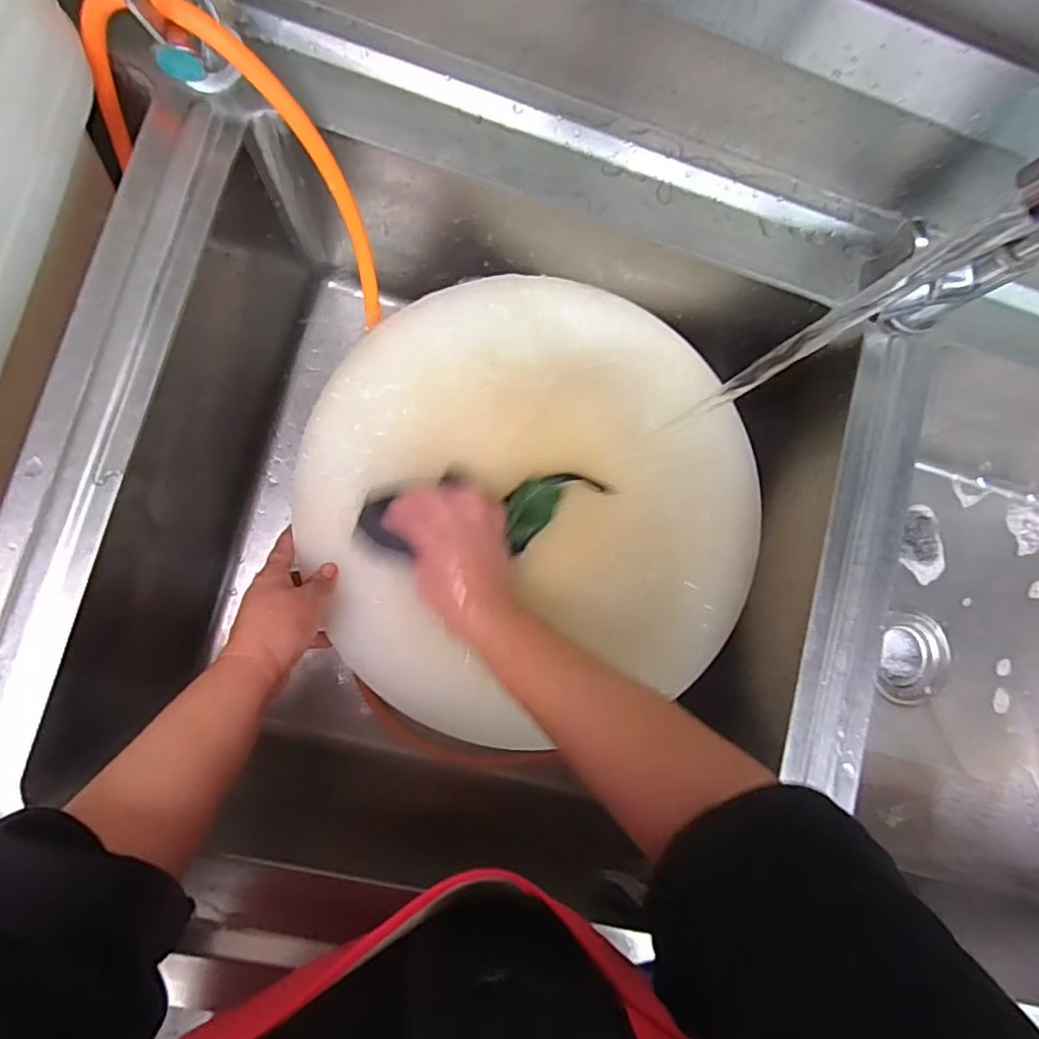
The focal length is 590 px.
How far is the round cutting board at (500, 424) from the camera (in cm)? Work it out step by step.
Opposite edges: (524, 275), (524, 752)
Physical size ≈ 42.6 cm
Size in pixels = 752 - 275 = 477 px
Depth = focal length × physical size / size in pixels = 590 × 42.6 / 477 = 52.7 cm
